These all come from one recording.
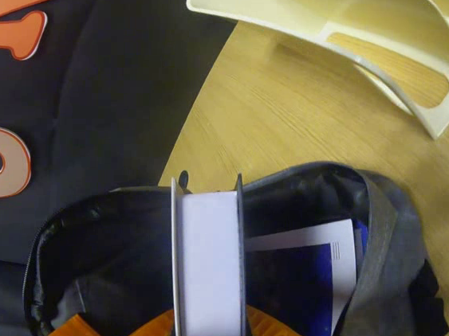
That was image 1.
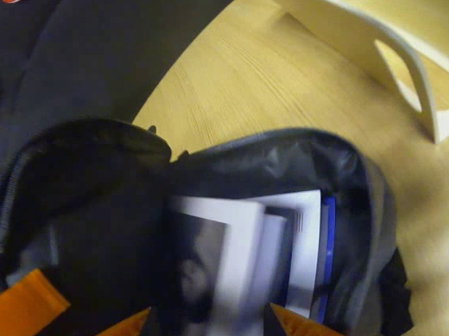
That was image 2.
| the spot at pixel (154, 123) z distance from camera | 555 mm. |
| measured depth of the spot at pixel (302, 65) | 274 mm. |
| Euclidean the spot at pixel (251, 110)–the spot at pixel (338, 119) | 125 mm. |
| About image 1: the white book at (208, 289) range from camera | 99 mm. |
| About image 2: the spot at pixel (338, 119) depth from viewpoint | 227 mm. |
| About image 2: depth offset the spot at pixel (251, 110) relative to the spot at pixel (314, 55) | 60 mm. |
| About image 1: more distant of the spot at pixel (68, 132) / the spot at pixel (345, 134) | The spot at pixel (68, 132). |
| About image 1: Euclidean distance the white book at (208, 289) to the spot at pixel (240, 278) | 15 mm. |
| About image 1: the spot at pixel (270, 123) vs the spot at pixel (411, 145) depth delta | 183 mm. |
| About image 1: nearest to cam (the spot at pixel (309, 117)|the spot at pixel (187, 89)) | The spot at pixel (309, 117). |
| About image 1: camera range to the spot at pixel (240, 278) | 102 mm. |
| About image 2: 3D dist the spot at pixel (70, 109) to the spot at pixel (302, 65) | 513 mm. |
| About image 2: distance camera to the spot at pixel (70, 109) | 516 mm. |
